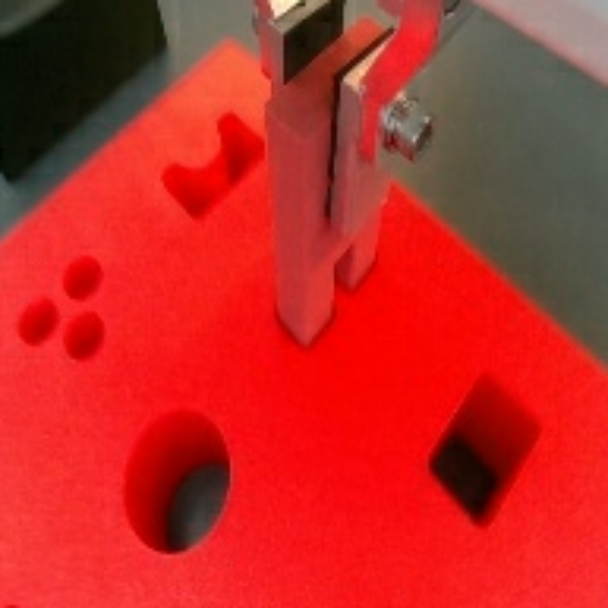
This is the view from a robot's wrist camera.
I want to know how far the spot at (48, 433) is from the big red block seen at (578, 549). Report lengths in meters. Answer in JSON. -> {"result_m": 0.173}
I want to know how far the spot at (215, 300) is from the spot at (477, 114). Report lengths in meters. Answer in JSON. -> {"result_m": 0.185}
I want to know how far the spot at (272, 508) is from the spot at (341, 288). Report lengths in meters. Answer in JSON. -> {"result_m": 0.065}
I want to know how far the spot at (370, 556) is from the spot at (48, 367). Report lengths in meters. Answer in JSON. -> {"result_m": 0.123}
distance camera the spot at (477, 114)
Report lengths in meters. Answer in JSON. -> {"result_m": 0.284}
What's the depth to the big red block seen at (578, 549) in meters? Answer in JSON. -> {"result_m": 0.151}
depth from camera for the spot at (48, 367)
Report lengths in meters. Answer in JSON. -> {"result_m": 0.179}
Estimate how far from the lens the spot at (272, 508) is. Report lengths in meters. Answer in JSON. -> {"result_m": 0.158}
